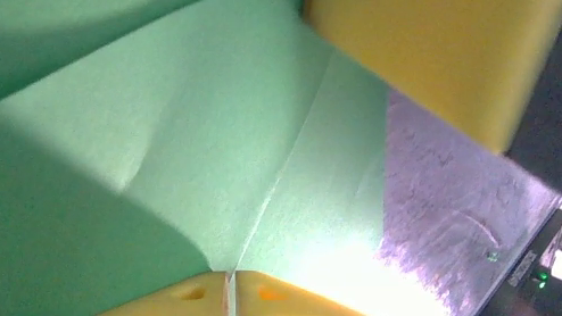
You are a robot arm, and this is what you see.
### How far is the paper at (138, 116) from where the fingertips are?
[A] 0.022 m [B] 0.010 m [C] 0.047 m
[C] 0.047 m

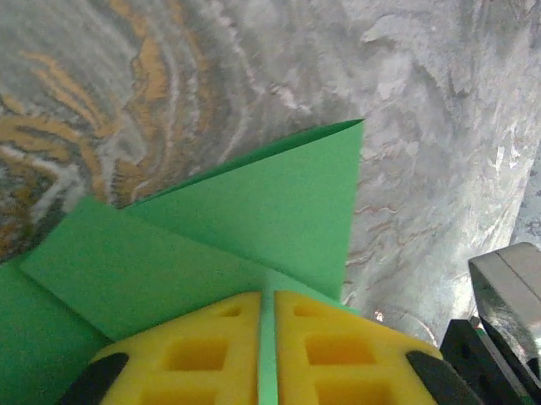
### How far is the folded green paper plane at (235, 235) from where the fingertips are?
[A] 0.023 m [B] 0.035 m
[A] 0.023 m

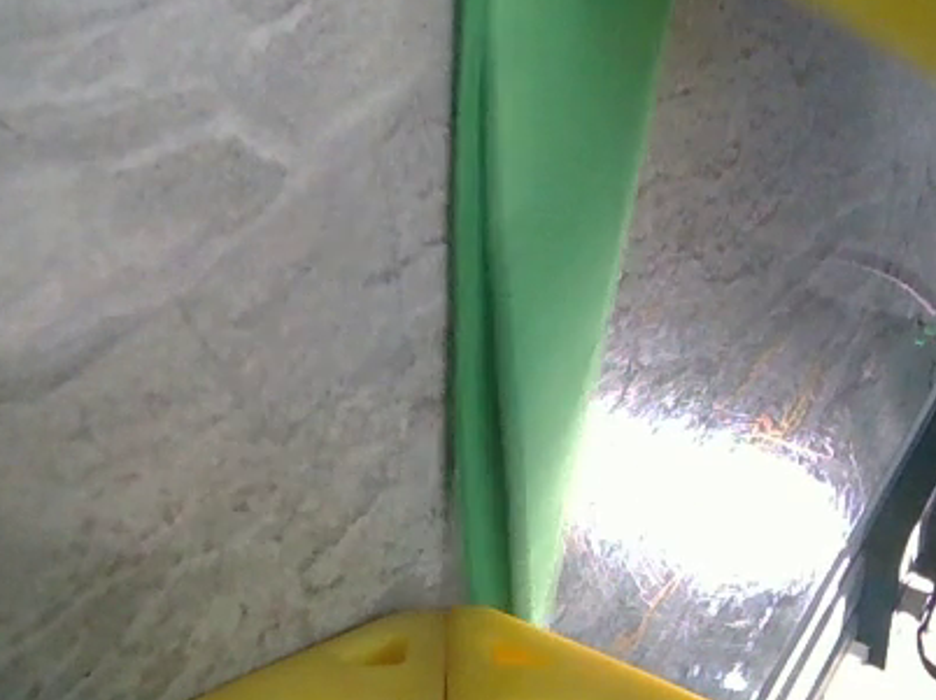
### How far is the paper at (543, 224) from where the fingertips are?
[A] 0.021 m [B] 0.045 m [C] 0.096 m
[B] 0.045 m

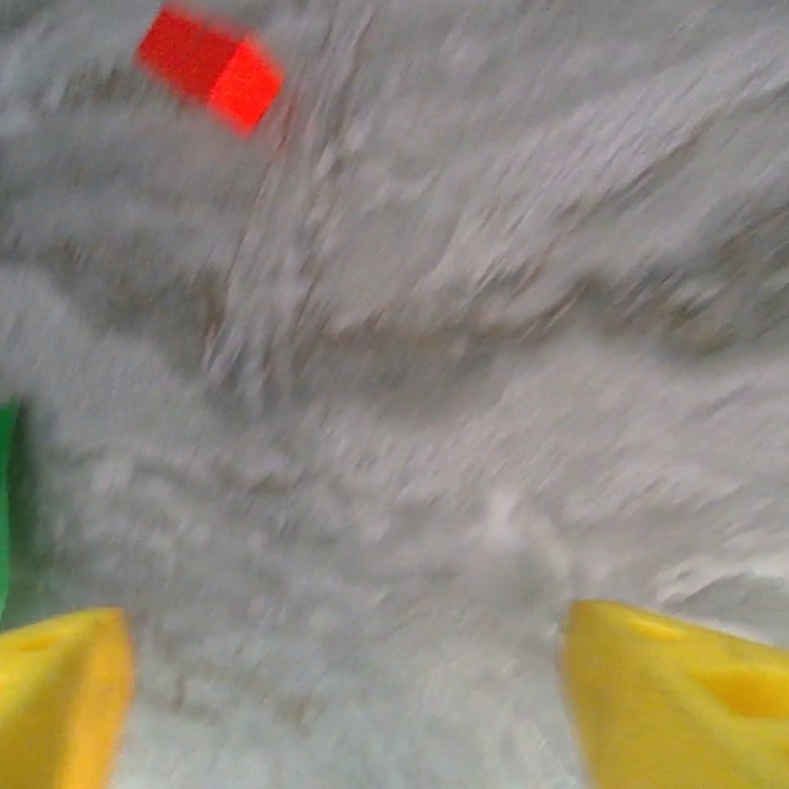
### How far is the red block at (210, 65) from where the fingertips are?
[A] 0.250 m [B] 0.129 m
[A] 0.250 m

